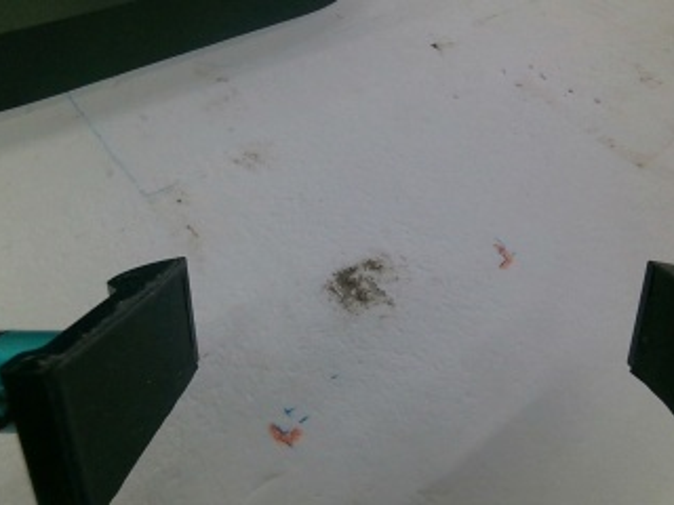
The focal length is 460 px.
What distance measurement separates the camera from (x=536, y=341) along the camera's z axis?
149 mm

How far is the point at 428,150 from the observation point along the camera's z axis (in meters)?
0.198

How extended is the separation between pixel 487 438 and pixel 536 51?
0.215 metres

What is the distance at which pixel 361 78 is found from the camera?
0.225m

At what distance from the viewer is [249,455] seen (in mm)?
127

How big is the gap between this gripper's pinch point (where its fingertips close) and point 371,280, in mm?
48

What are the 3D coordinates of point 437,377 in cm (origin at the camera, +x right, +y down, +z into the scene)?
(3.1, 3.9, 14.1)

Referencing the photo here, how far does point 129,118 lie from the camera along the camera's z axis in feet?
0.664

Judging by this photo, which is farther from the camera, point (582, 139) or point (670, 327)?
point (582, 139)

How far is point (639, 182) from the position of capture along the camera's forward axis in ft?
0.632

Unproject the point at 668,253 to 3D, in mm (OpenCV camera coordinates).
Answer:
(131, 0, 171)

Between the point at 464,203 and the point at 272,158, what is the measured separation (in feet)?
0.264

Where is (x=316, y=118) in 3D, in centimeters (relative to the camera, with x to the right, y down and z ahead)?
(-0.9, -6.0, 20.7)

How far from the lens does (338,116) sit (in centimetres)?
20.8

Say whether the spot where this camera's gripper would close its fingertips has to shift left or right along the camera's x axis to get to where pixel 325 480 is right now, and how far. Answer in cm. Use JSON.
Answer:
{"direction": "left", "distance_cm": 2.0}

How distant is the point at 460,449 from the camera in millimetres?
129

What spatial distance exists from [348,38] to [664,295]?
0.210 m

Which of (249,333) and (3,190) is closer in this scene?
(249,333)

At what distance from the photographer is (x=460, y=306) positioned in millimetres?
155

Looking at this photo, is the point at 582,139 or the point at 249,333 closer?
the point at 249,333

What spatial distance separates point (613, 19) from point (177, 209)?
0.283 meters

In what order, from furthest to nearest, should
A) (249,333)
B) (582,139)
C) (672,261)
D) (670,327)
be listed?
(582,139)
(672,261)
(249,333)
(670,327)

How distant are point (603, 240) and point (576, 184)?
30mm

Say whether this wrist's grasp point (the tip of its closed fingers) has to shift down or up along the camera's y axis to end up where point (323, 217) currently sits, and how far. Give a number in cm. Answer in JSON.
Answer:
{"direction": "up", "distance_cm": 2.1}

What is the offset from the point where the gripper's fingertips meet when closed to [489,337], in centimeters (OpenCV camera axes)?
(3.4, 2.1, 3.6)

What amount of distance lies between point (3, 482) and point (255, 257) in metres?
0.089

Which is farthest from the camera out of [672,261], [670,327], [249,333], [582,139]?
[582,139]
